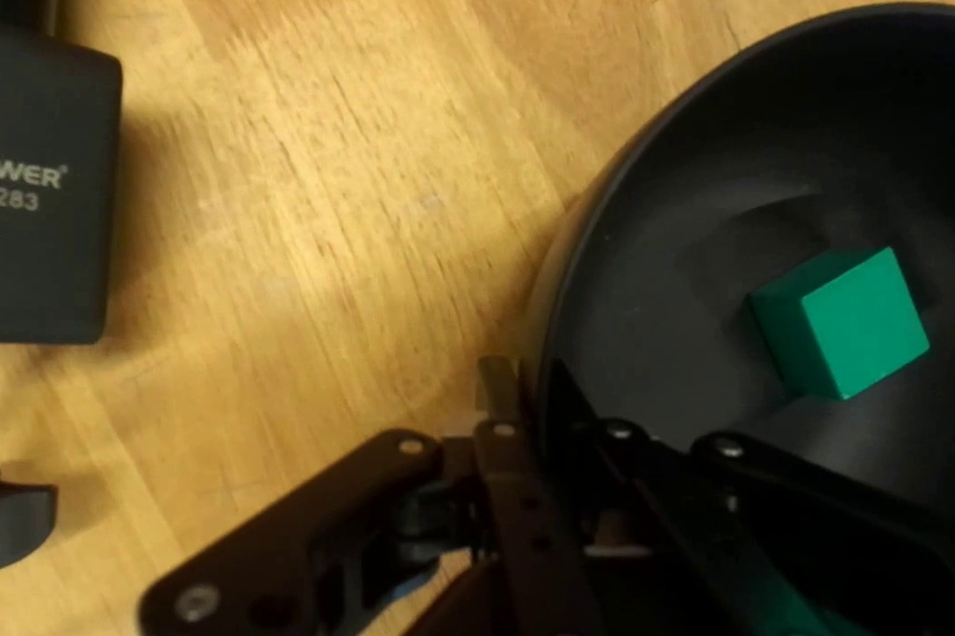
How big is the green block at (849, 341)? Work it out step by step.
True size ≈ 3.8 cm
Edges: (812, 259), (870, 386)
Size in pixels = √((870 − 812)² + (386 − 259)²) = 140 px
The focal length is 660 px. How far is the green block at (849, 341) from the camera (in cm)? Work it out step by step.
Depth = focal length × true size / size in pixels = 660 × 3.8 / 140 = 17.9 cm
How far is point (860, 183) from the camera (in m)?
0.185
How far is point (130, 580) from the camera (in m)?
0.198
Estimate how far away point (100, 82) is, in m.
0.150
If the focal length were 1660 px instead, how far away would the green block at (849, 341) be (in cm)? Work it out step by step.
Depth = focal length × true size / size in pixels = 1660 × 3.8 / 140 = 45.1 cm
